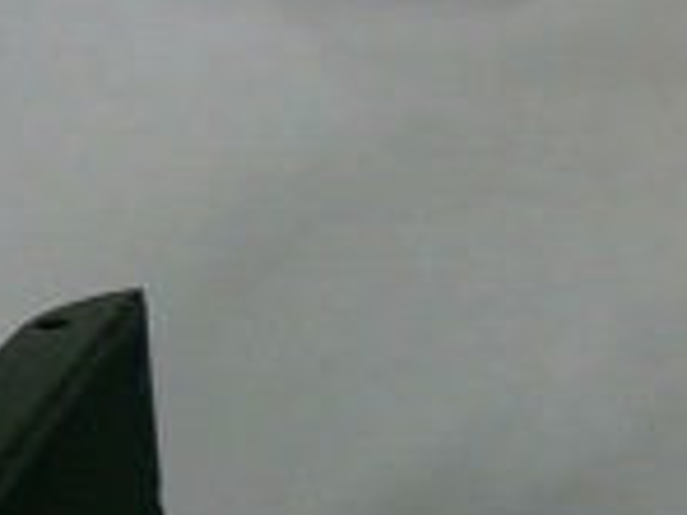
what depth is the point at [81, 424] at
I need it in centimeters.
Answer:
8.1 cm
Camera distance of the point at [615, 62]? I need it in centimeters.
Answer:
16.8 cm
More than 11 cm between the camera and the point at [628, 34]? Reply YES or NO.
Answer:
YES
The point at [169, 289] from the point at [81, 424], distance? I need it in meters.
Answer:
0.074 m
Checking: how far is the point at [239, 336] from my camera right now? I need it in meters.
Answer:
0.149 m
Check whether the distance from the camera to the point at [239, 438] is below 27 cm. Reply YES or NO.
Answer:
YES
